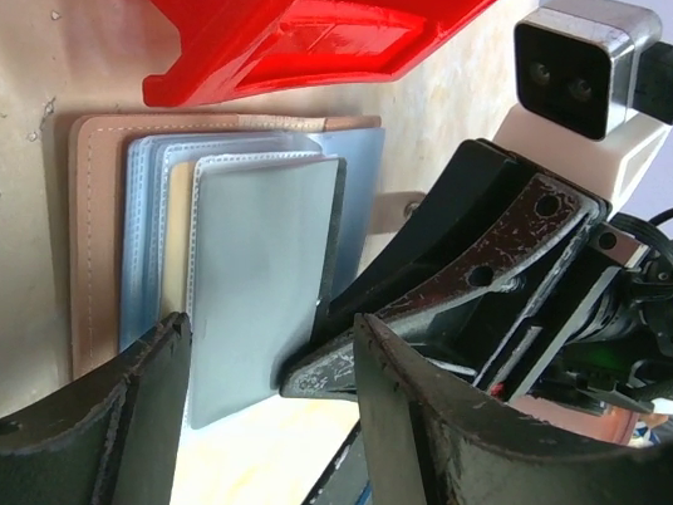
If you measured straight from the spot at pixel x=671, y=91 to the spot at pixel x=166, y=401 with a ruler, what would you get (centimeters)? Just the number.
18.6
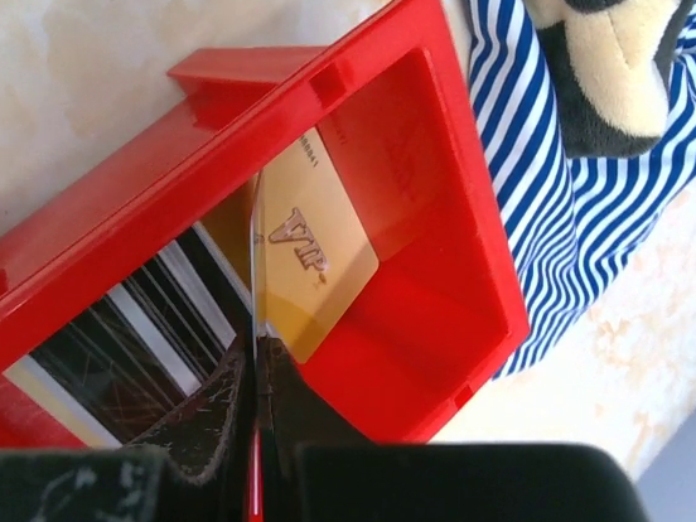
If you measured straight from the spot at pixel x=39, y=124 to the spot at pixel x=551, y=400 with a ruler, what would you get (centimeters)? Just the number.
36.3
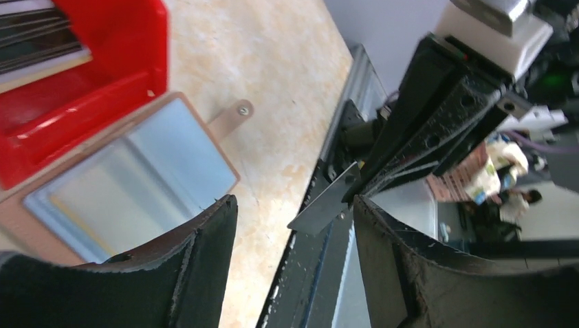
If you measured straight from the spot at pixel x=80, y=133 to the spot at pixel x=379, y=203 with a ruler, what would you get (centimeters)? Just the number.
53.1
